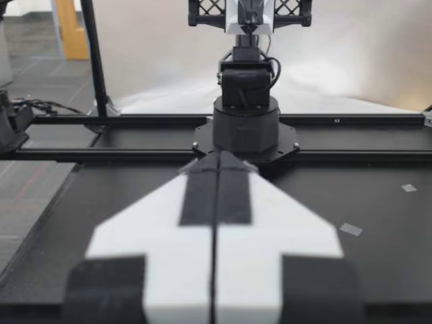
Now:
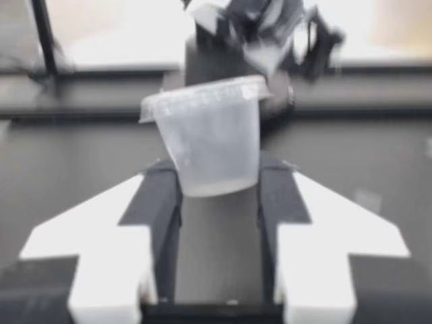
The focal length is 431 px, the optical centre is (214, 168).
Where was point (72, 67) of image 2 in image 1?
[119, 114]
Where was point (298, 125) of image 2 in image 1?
[302, 170]
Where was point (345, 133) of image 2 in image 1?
[339, 177]
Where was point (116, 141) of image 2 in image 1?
[160, 181]
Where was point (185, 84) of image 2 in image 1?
[214, 137]
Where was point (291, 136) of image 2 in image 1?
[296, 179]
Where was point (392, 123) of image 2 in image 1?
[378, 168]
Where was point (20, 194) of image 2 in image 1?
[92, 222]
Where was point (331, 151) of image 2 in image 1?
[327, 192]
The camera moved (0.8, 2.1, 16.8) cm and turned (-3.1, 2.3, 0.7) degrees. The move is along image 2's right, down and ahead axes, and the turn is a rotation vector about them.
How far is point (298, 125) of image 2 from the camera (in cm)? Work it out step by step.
Same point in image 1: (302, 170)
Lens distortion: small
Corrected for the turn = (302, 170) rotated by (3.1, -2.3, -0.7) degrees = (284, 146)
Shift in y = 146 - 125 = 21 px
Pixels from centre = 146 - 168 = -22 px
Depth = (focal length * move down - pixels from centre * move ahead) / shift = (431 * 2.1 - (-22) * 16.8) / 21 = (905.1 - (-369.6)) / 21 = 1274.7 / 21 = 60.7 cm
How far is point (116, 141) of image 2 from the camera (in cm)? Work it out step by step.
Same point in image 1: (160, 181)
Lens distortion: small
Corrected for the turn = (160, 181) rotated by (3.1, -2.3, -0.7) degrees = (142, 158)
Shift in x = 142 - 116 = 26 px
Pixels from centre = 142 - 214 = -72 px
Depth = (focal length * move right - pixels from centre * move ahead) / shift = (431 * 0.8 - (-72) * 16.8) / 26 = (344.8 - (-1209.6)) / 26 = 1554.4 / 26 = 59.8 cm
